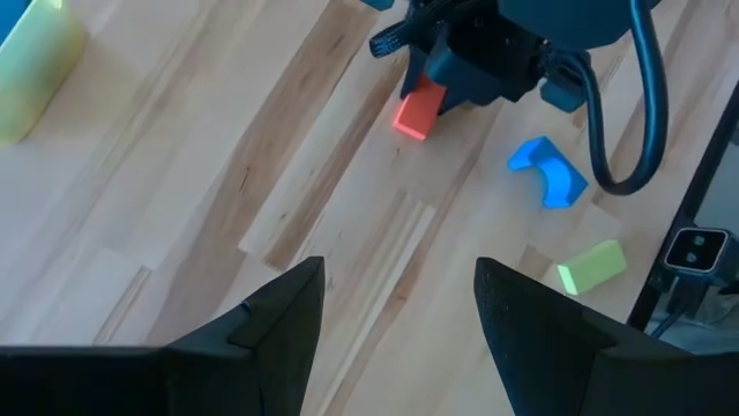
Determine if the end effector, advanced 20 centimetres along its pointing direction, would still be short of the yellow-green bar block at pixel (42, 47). No.
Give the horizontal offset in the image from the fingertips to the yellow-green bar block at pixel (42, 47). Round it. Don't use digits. Left by twenty-three centimetres.
